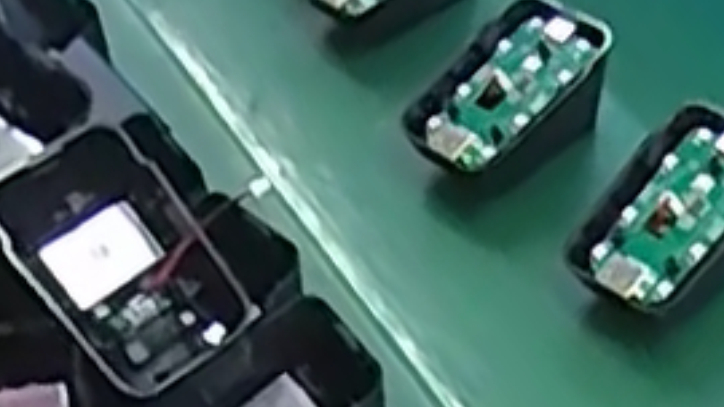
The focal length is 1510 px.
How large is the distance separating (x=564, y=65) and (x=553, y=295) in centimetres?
8.2

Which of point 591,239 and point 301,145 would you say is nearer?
point 591,239

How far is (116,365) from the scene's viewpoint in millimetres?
409

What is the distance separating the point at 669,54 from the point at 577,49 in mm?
288

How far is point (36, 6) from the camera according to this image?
56.3 cm

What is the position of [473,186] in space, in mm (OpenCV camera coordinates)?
(37, -6, 506)

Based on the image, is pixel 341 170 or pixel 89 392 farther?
pixel 341 170

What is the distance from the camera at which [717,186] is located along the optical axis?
0.453 m

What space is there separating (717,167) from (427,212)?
0.108 m

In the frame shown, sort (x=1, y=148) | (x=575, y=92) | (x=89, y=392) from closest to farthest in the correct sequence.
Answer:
(x=89, y=392), (x=1, y=148), (x=575, y=92)

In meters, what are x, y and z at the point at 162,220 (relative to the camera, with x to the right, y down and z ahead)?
(-0.055, 0.005, 0.426)

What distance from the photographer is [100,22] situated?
0.531 meters

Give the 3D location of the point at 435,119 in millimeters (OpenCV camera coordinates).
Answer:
(25, -28, 508)

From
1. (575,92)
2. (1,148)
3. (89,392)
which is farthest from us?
(575,92)

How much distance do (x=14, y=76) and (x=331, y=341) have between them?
0.118 m

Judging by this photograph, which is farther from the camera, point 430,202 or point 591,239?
point 430,202

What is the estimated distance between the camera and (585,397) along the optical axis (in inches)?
17.53

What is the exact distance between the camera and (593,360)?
17.92 inches

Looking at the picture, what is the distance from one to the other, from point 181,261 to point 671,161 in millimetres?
157

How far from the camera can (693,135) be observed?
46.5 cm

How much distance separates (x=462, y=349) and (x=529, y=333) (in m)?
0.022

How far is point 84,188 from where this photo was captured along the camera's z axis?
411 millimetres

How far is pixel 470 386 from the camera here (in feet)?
1.473
